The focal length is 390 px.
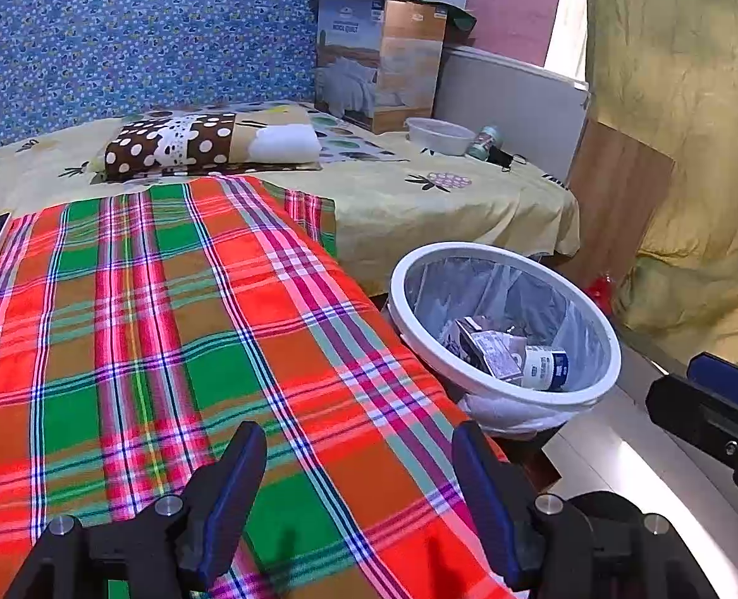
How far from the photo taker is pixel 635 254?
0.938 metres

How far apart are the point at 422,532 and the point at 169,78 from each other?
5.007 ft

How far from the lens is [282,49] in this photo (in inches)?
50.71

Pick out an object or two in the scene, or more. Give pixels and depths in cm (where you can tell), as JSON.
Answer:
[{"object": "plaid blanket", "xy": [145, 359], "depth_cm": 23.2}, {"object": "white bottle", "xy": [547, 368], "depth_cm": 37.4}, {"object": "small bottle", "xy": [484, 142], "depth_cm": 118.0}, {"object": "box", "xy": [379, 62], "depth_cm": 110.7}, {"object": "white trash bin", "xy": [398, 296], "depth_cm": 34.1}, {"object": "plastic bowl", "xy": [439, 134]}]

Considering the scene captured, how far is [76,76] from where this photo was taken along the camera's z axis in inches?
35.03

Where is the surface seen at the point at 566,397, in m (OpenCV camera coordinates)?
(0.154, 0.074, 0.267)

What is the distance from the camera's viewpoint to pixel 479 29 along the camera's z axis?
3.912 feet

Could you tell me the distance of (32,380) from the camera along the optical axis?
19.2 centimetres

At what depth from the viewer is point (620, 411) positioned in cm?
96.9

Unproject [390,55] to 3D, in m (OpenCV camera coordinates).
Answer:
(0.074, -0.813, 1.108)

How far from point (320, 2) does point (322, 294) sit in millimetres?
1437

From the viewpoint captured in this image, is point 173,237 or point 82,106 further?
point 82,106

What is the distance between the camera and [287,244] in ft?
1.189

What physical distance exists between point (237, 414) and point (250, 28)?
1503 millimetres

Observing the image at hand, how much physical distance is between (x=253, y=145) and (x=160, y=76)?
0.788 meters

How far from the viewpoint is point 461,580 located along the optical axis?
5.78 inches

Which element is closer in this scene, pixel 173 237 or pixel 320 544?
pixel 320 544

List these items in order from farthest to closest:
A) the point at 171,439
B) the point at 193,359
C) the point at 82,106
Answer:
the point at 82,106, the point at 193,359, the point at 171,439
